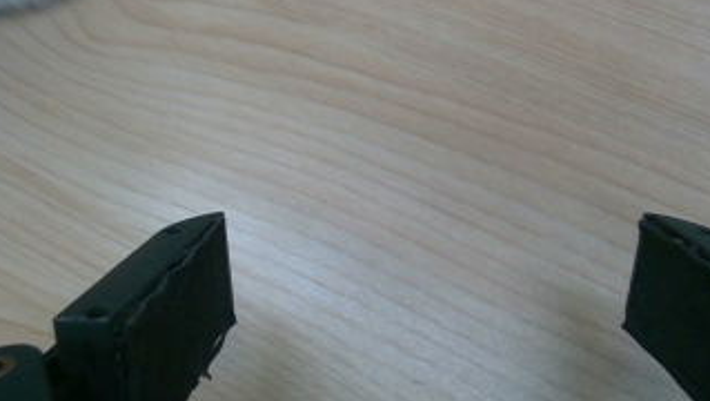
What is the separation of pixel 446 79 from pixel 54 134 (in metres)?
0.12

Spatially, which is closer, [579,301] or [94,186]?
[579,301]

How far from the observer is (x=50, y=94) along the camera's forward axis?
0.522 feet

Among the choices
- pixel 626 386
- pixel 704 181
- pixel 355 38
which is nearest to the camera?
pixel 626 386

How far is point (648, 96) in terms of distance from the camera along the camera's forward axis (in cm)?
13.8

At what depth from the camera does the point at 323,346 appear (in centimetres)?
11.5

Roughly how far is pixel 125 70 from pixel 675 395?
0.18 metres

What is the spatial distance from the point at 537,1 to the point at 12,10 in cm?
18.4

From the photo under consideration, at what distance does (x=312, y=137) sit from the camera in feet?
0.47

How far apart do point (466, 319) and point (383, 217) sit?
34 millimetres

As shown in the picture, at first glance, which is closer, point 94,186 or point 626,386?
point 626,386

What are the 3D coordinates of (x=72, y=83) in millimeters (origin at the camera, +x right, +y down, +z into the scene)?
(-90, -37, 160)

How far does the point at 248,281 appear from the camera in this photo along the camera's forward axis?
12.5 centimetres

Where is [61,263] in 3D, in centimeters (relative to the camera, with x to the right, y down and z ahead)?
(-7.6, 1.7, 13.1)

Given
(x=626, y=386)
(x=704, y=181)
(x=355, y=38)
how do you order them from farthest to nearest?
(x=355, y=38), (x=704, y=181), (x=626, y=386)

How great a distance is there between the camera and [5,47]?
0.17 m

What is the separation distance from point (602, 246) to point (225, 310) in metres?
0.09

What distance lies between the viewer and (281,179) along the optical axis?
0.14 metres

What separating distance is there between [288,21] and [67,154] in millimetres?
80

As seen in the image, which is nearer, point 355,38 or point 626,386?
point 626,386

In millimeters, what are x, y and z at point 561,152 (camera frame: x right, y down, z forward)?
(58, -13, 132)

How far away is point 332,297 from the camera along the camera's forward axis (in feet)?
0.40

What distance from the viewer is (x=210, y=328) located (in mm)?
85
